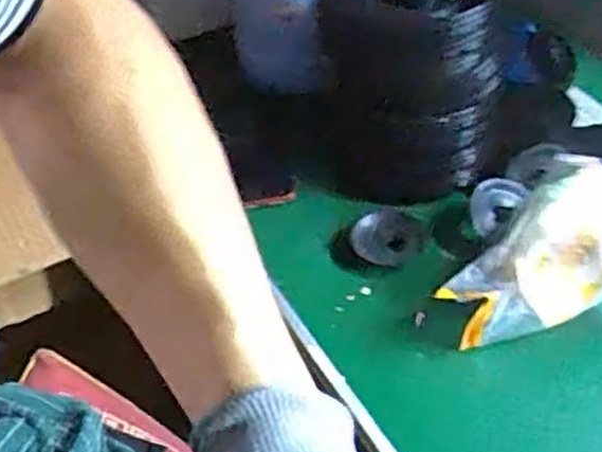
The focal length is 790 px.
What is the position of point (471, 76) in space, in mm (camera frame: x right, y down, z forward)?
(129, -113, 605)

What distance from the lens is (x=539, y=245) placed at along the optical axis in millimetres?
578

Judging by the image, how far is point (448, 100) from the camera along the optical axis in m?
0.618

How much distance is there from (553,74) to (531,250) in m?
0.253

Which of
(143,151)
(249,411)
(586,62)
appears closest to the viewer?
(249,411)

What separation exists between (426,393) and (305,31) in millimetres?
360

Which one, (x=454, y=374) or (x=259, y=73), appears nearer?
(x=454, y=374)

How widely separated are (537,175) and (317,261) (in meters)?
0.199

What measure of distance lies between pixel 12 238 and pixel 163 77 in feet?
1.321

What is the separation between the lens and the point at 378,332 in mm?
600

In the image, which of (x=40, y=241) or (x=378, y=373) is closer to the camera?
(x=378, y=373)

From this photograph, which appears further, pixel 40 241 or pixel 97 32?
pixel 40 241

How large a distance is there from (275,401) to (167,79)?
0.130 metres

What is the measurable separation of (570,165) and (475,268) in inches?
5.53

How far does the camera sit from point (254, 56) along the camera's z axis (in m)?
0.817

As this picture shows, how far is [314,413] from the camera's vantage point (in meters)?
0.245

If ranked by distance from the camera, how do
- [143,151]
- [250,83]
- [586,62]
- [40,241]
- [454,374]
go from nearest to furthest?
[143,151]
[454,374]
[40,241]
[586,62]
[250,83]

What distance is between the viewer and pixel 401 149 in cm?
67.7

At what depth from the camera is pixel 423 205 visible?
0.677m

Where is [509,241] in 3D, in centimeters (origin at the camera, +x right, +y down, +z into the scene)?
(15.2, 1.2, 57.5)

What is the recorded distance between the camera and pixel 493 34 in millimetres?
603

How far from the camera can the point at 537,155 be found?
664 mm

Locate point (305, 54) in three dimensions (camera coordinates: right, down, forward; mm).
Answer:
(4, -164, 764)
